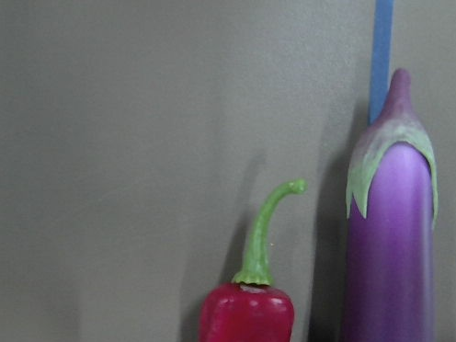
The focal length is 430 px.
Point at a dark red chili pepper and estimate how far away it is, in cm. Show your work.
Pixel: (246, 315)
Opposite edges: (206, 299), (291, 305)
Size in pixels = sqrt((291 - 206)**2 + (305 - 299)**2) = 85 px
Actual size ~ 3.6 cm
Distance from the camera = focal length * actual size / size in pixels = 430 * 3.6 / 85 = 18.2 cm
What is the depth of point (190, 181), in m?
0.207
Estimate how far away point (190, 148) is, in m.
0.208
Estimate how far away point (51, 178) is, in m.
0.199
